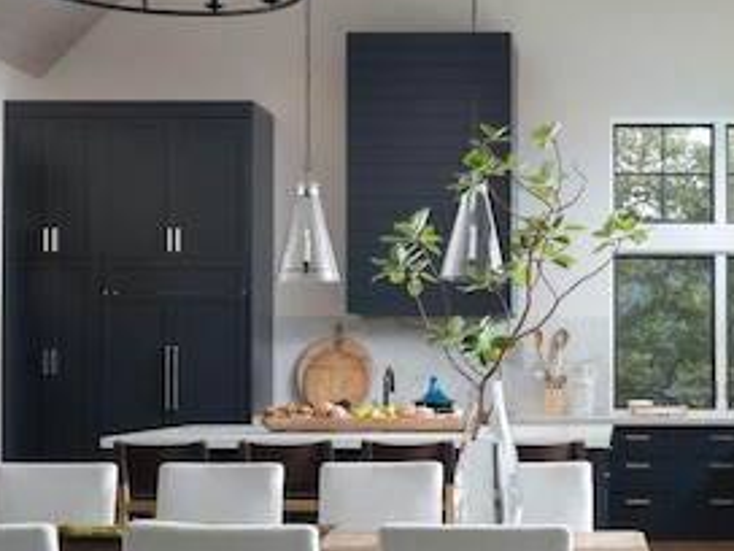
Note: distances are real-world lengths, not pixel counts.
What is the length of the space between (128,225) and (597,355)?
120 inches

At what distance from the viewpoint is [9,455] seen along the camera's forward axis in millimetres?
8932

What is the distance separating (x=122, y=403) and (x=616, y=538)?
5.57 metres

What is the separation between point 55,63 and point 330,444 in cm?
452

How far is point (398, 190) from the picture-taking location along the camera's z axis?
8.75 m

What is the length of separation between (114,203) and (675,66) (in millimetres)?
3670

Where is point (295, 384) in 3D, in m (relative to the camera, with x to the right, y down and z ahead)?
(-0.46, 0.71, 9.25)

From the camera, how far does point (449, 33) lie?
8.90 m

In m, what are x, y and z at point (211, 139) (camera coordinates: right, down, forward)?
(-0.94, -0.83, 8.89)

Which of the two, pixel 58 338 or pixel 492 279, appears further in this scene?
pixel 58 338

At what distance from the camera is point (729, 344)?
29.6 ft

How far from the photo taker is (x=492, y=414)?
363cm

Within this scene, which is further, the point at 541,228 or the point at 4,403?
the point at 4,403

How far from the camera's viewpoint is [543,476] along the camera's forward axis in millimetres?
4423

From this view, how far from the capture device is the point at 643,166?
30.1 feet

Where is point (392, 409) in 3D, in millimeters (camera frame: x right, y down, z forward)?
(142, 735, 7742)

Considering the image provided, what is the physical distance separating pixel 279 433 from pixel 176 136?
7.92 ft

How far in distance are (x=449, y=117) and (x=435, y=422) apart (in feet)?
7.66

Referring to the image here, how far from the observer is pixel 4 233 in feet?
29.7

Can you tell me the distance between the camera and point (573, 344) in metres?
9.05

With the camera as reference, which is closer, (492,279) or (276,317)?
(492,279)
